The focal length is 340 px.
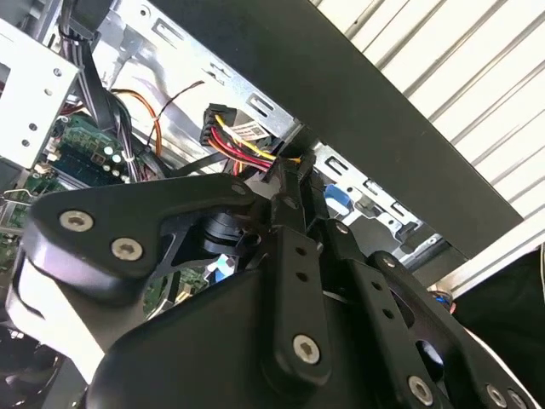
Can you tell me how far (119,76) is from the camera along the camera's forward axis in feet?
0.963

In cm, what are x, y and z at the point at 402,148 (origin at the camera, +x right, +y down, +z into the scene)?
(6.0, -2.5, 15.3)

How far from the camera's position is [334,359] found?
0.236ft

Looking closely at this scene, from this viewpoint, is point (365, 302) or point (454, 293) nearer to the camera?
point (365, 302)

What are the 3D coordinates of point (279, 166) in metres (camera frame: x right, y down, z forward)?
(0.004, -0.015, 0.144)

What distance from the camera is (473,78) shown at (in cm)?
31.3

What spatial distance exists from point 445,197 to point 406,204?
2.0 centimetres

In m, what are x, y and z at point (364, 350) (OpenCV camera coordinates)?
(0.022, 0.034, 0.077)

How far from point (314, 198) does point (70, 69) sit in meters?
0.116

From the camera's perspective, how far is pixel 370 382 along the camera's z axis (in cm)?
7.0

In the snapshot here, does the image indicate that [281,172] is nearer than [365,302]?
No

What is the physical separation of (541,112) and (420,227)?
25.8 centimetres

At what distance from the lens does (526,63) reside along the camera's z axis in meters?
0.306

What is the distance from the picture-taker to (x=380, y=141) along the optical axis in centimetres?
15.1

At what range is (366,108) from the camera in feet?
0.466

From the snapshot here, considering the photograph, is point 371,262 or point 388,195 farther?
point 388,195

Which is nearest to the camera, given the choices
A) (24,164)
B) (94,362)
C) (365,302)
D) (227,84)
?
(94,362)

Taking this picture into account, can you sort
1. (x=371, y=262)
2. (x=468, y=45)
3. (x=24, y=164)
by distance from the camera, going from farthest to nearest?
1. (x=468, y=45)
2. (x=24, y=164)
3. (x=371, y=262)

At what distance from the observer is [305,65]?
132 mm

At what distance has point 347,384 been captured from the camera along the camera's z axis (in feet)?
0.222

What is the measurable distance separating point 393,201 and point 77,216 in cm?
14.8

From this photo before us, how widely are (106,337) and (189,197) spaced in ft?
0.142
